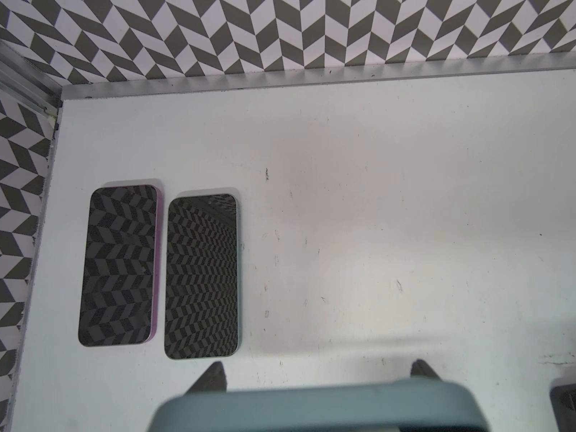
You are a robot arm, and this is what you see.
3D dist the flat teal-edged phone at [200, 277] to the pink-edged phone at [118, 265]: 3.4 in
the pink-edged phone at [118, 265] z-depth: 10.1 in
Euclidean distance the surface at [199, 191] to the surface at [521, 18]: 15.2 in
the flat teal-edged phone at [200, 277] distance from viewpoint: 9.6 in
